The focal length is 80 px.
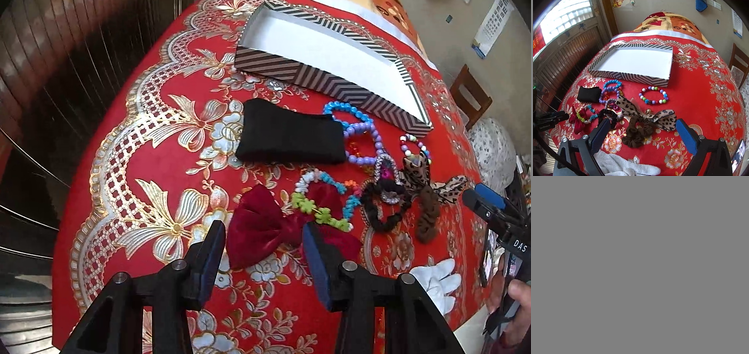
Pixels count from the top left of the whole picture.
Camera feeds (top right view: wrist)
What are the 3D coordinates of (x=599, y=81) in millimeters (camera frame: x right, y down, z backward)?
(-168, -59, -295)

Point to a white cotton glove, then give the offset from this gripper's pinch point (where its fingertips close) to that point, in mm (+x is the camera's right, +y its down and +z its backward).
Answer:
(627, 166), offset (-31, 116, -1)

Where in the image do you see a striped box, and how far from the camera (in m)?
(630, 77), 0.247 m

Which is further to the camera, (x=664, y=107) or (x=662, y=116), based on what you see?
(x=664, y=107)

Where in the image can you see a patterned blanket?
[668,22]

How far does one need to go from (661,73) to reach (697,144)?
0.246m

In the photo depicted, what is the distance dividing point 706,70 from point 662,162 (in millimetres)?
366

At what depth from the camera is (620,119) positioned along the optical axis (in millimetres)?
198

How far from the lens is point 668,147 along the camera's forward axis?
0.495 ft

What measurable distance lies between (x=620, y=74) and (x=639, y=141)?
0.197 m

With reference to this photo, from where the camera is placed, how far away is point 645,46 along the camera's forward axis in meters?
0.360

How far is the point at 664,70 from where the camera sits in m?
0.275

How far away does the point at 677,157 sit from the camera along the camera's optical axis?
134 millimetres

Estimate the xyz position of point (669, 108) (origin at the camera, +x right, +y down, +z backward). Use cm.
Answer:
(7.0, 3.2, -20.1)

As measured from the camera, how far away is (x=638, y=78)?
0.241 metres

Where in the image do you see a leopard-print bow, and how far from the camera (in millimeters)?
(650, 115), 178 millimeters

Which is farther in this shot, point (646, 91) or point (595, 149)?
point (646, 91)

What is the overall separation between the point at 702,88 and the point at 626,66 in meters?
0.290

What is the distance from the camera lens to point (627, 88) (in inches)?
9.93

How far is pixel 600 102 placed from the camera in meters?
0.220

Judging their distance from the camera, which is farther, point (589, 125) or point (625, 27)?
point (625, 27)

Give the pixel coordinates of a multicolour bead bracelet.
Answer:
[653,95]

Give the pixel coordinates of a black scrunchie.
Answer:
(608, 115)
